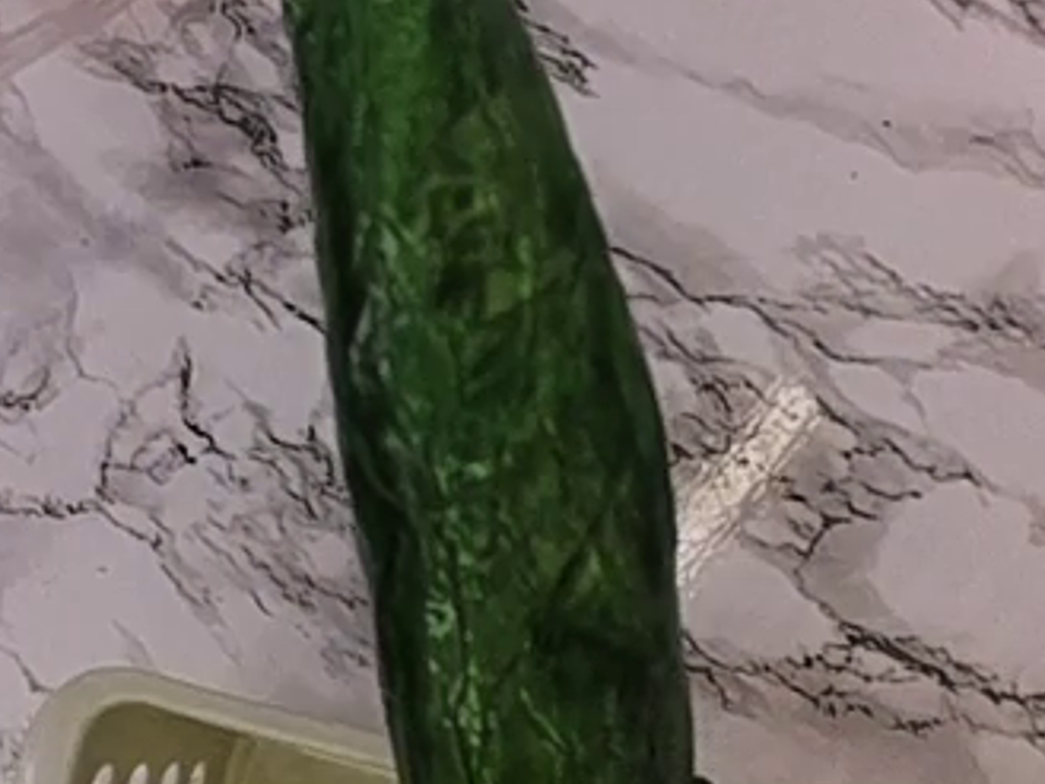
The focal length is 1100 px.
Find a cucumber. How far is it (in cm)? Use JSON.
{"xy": [484, 353], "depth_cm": 7.6}
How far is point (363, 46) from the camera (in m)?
0.085
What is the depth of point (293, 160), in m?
0.303
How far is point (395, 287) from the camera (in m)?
0.078
